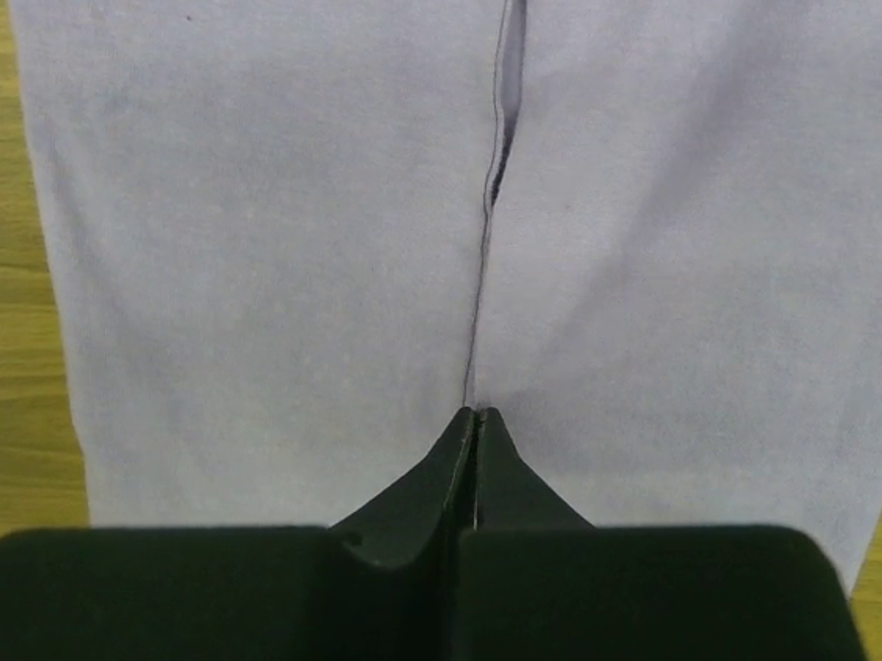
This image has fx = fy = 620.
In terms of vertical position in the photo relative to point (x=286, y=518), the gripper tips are further up.
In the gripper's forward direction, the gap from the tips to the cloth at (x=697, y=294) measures 1.2 inches.
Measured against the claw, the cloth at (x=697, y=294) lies right.
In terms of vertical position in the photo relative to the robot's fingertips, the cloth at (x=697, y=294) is further up.
